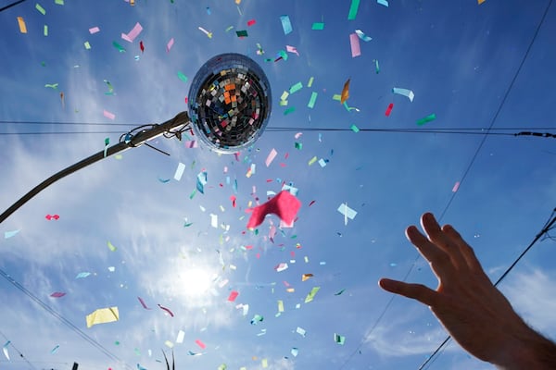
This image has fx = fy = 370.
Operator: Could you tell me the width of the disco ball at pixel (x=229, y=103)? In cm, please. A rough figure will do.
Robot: Roughly 50 centimeters.
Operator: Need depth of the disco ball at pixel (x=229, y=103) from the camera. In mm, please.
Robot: Estimated at 1877 millimeters.
